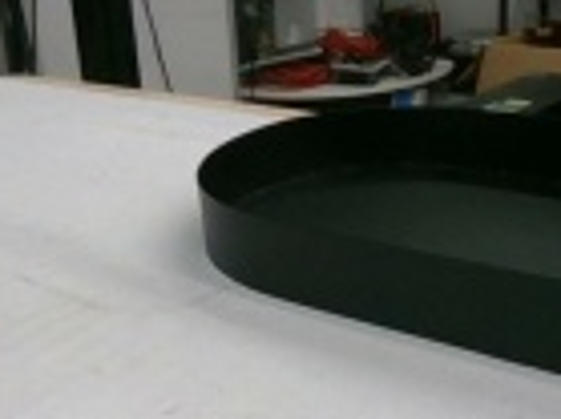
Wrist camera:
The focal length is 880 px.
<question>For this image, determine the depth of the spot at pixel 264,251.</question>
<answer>I'd estimate 0.304 m.</answer>
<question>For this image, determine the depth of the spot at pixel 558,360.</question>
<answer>I'd estimate 0.245 m.</answer>
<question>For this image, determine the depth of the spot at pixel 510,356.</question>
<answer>I'd estimate 0.255 m.</answer>
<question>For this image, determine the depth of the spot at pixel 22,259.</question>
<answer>I'd estimate 0.359 m.</answer>
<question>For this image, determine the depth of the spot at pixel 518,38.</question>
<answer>I'd estimate 3.003 m.</answer>
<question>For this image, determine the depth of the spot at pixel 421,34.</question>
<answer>I'd estimate 3.666 m.</answer>
